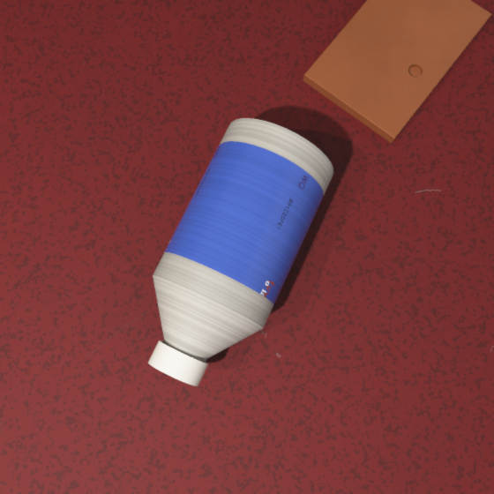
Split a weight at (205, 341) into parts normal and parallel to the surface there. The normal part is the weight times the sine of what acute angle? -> 44 deg
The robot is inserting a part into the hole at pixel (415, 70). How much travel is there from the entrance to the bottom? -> 3 mm
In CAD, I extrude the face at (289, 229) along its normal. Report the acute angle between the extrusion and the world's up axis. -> 48 deg
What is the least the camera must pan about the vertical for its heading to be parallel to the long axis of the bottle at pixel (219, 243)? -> 26 deg
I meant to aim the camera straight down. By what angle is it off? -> 12 deg
